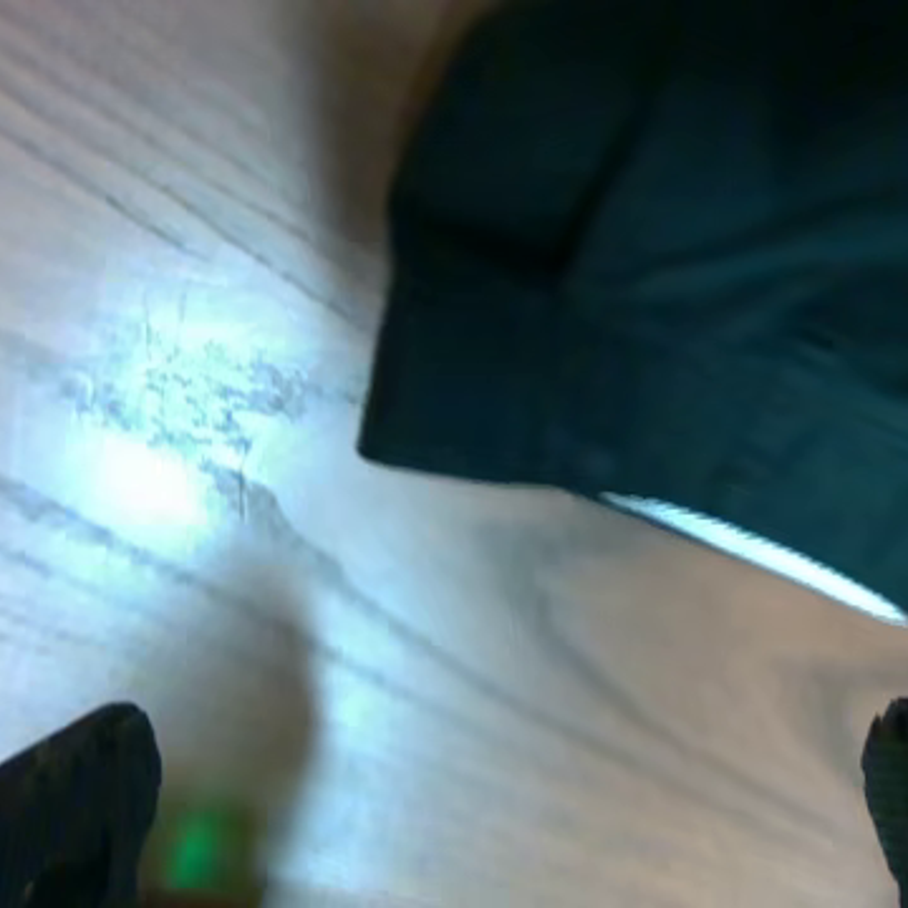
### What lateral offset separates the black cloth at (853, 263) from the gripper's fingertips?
right: 8 centimeters

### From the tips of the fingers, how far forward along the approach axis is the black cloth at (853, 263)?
~13 centimeters

